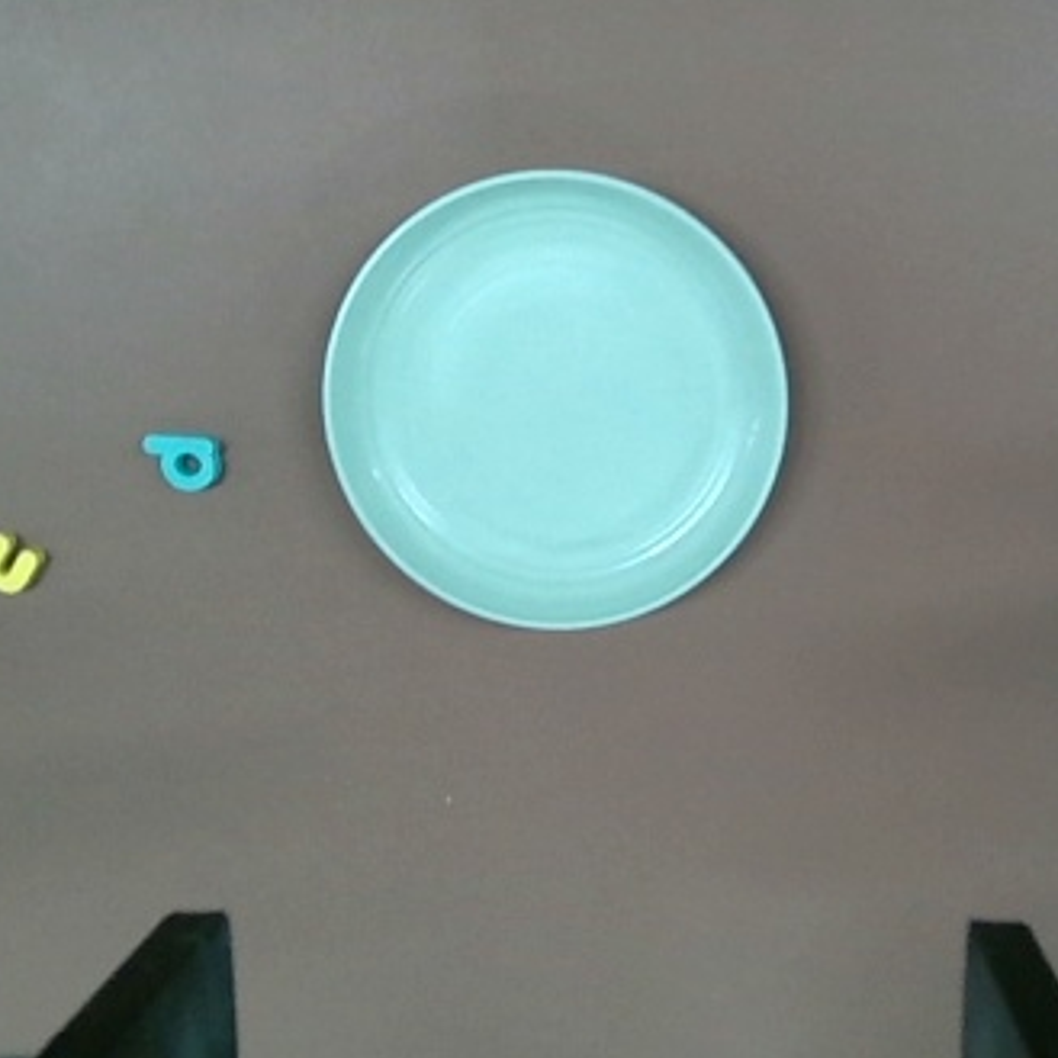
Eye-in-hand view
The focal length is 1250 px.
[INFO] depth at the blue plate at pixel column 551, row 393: 21.9 inches
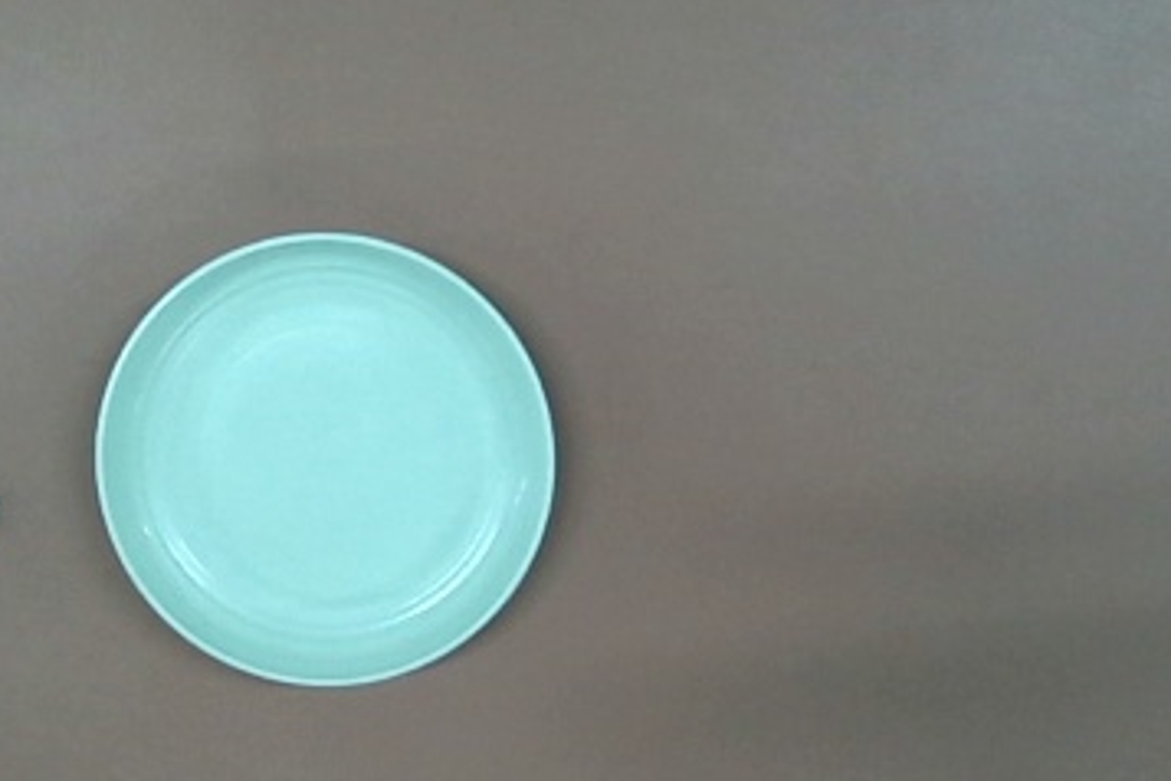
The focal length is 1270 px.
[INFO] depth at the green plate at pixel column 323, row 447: 22.5 inches
